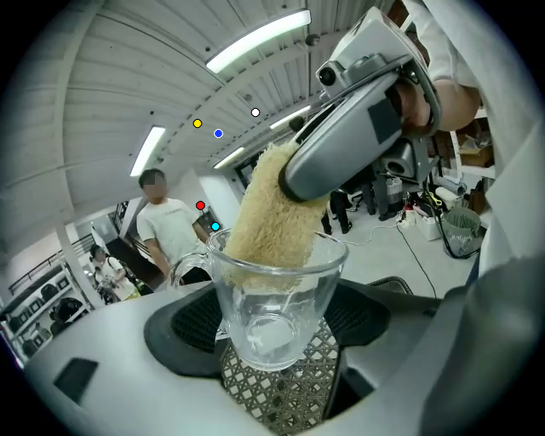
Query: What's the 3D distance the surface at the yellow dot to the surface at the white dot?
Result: Around 5.2 ft.
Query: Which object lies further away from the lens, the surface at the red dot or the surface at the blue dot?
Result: The surface at the red dot, I'd say.
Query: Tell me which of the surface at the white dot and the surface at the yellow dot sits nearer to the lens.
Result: The surface at the yellow dot is the nearer one.
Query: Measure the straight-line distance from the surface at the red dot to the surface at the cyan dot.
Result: It's about 2.8 ft.
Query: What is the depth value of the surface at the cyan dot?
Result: The depth is 12.8 ft.
